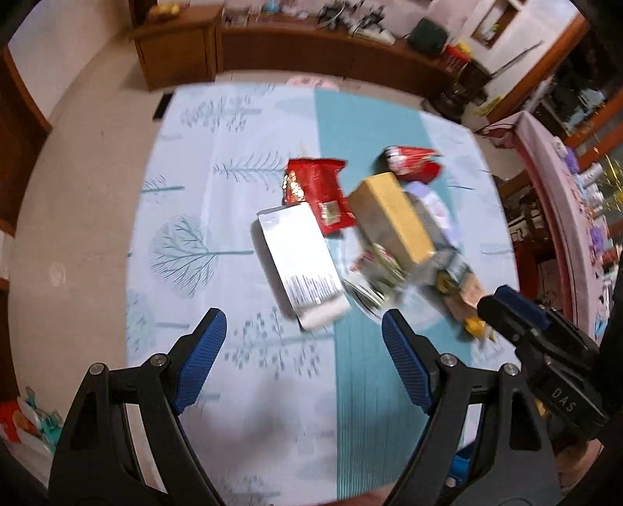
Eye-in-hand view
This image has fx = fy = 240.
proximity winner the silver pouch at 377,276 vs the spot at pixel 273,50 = The silver pouch at 377,276
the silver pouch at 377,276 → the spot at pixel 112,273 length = 113 cm
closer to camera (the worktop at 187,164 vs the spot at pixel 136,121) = The worktop at 187,164
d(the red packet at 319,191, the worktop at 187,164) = 20 cm
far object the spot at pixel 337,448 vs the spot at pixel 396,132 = The spot at pixel 396,132
